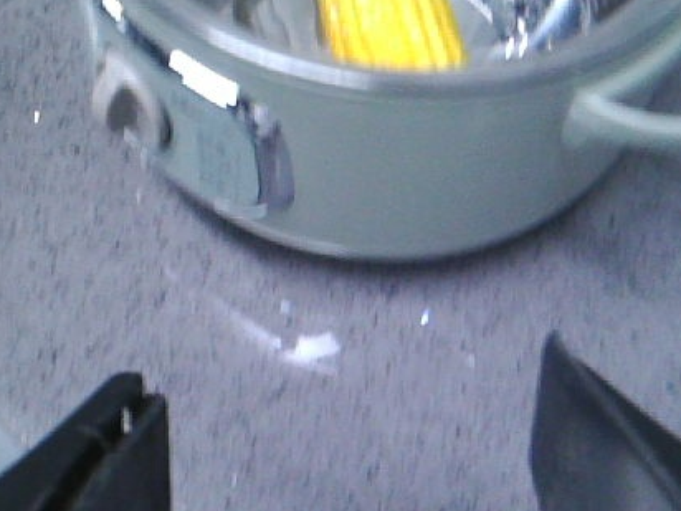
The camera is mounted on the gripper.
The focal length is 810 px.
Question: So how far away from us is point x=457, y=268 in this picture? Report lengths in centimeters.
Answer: 35.9

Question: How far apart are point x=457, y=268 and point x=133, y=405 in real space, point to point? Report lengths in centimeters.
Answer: 26.8

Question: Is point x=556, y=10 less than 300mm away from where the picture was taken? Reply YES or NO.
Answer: NO.

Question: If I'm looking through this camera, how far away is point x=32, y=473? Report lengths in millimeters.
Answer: 87

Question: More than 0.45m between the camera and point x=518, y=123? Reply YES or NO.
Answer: NO.

